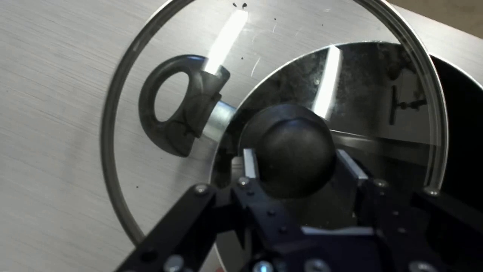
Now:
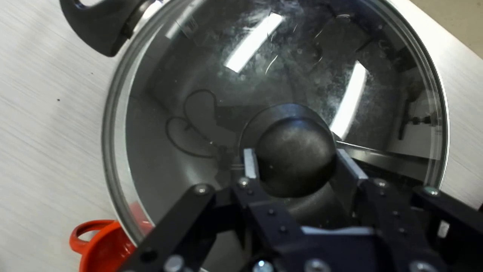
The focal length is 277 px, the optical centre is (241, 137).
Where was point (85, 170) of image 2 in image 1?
hidden
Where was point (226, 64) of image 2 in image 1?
hidden
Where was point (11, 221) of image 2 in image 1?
out of view
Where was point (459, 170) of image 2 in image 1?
out of view
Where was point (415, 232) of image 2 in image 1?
on the gripper
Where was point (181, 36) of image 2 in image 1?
hidden
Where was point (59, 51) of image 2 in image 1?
[132, 145]
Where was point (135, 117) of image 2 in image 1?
hidden
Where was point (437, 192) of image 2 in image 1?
on the gripper
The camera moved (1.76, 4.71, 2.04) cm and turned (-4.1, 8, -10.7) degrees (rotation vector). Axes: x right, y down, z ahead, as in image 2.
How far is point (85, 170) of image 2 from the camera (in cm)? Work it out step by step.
Same point in image 1: hidden, so can't triangulate
Depth ≈ 30.2 cm
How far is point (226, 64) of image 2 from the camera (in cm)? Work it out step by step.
Same point in image 1: hidden, so can't triangulate
Depth ≈ 20.6 cm
